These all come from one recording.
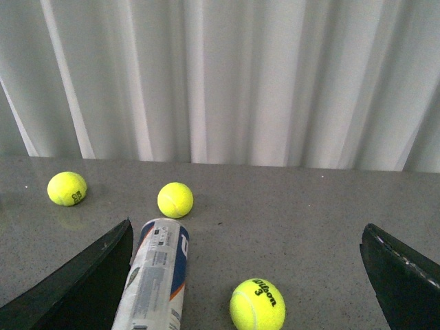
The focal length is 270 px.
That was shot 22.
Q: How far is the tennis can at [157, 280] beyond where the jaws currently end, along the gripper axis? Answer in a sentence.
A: Moving straight along its axis, the tool tip reaches the level of the tennis can at [157, 280] after 128 mm.
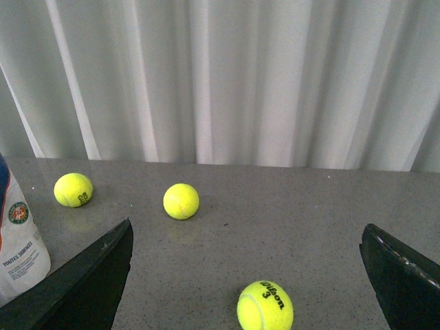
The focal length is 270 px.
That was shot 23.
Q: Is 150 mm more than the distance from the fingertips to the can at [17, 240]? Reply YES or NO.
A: NO
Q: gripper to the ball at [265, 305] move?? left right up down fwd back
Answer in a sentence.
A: Reaching the ball at [265, 305] means the fingers travel 42 mm right, 217 mm down and 112 mm forward.
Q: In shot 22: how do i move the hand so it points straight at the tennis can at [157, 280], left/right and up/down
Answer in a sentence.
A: For the TCP to aim directly at the tennis can at [157, 280], the required in-plane correction is 80 mm left and 196 mm down.
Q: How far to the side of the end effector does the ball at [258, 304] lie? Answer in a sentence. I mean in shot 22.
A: Measured left/right from the fingertips, the ball at [258, 304] sits 35 mm right.
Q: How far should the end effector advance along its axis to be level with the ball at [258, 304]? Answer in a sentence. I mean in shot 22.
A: Measured along the approach axis, the fingertips are short of the ball at [258, 304] by 114 mm.
